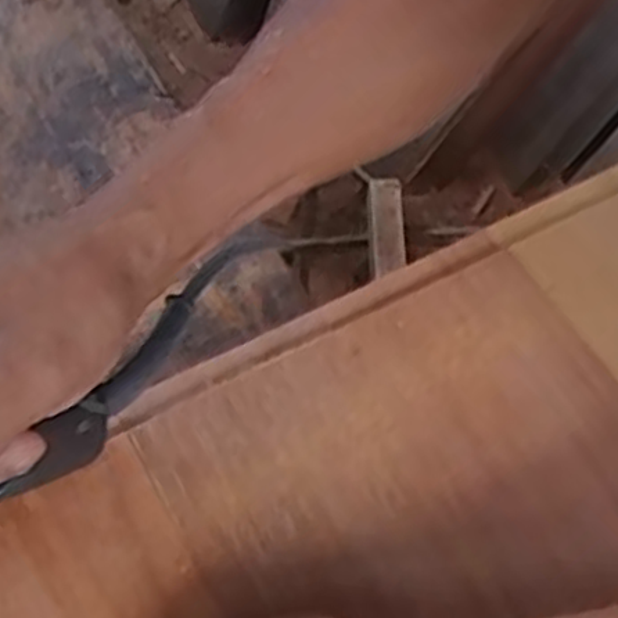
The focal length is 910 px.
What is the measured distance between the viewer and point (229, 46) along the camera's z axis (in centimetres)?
143.9

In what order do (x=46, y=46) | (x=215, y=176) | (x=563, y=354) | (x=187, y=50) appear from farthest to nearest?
(x=187, y=50)
(x=46, y=46)
(x=563, y=354)
(x=215, y=176)

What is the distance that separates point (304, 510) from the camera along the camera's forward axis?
15.27 inches

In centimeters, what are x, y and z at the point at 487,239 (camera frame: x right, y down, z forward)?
(8.8, -3.5, 47.2)

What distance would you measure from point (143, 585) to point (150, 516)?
0.096 ft

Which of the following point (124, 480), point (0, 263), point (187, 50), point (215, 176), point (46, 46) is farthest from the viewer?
point (187, 50)

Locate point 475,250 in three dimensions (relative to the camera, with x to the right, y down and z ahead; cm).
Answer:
(8.2, -2.9, 46.6)

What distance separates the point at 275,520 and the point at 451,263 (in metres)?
0.16

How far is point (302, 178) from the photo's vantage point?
381mm

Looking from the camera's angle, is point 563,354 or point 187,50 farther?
point 187,50

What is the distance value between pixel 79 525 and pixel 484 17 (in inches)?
10.92

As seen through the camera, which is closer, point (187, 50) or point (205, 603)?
point (205, 603)

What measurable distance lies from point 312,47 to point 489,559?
0.726ft

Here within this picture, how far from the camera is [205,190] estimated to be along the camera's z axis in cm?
34.5

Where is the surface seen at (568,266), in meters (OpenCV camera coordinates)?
(0.124, -0.020, 0.460)

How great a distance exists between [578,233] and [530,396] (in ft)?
0.32

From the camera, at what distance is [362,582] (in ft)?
1.23

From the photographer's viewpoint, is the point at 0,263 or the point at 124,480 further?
the point at 124,480

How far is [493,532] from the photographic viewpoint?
0.39 metres

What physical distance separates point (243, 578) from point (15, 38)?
38.8 cm

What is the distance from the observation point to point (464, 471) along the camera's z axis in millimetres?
403

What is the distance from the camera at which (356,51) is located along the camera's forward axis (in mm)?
380

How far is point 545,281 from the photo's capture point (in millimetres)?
456
